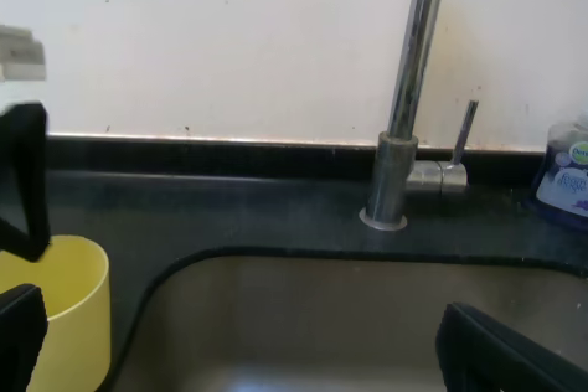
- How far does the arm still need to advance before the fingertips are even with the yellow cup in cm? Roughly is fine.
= 13
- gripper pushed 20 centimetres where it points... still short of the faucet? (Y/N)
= Y
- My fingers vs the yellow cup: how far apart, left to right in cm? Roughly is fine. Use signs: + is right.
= -12
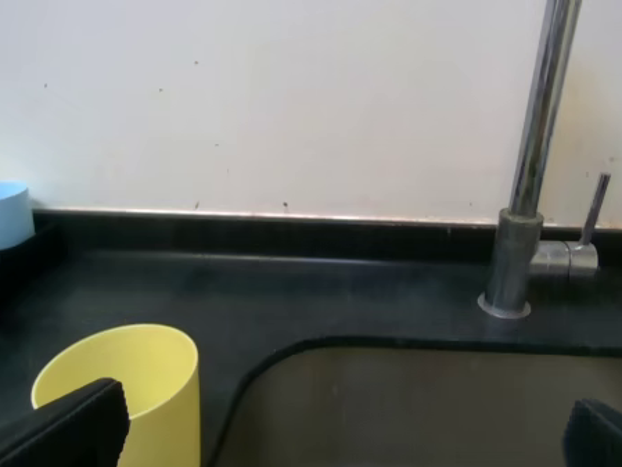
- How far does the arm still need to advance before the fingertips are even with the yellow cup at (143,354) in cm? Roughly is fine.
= 13
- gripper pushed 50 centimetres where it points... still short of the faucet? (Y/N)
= N
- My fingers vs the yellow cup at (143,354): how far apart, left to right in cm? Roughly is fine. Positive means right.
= -12
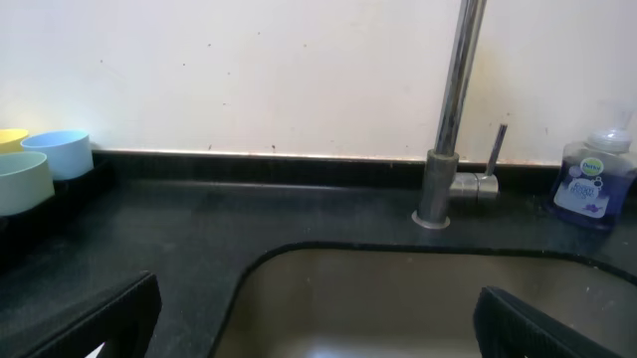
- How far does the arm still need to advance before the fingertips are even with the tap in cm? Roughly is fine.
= 28
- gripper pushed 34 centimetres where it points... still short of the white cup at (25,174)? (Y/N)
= N
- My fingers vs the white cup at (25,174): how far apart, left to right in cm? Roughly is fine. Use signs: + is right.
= -33
